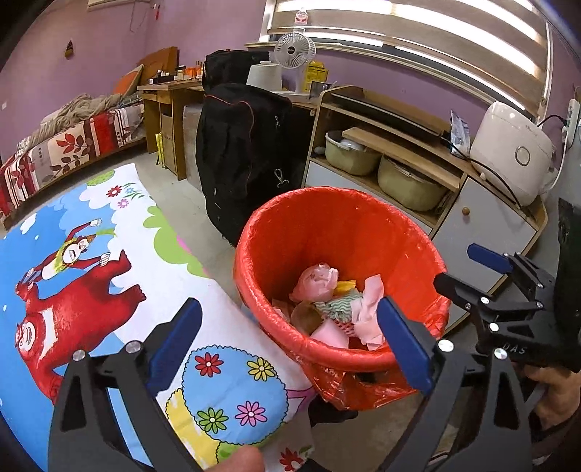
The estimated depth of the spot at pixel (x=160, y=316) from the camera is 7.5 inches.
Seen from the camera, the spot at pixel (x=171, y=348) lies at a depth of 2.9 inches.
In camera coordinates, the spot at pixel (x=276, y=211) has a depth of 11.5 inches.
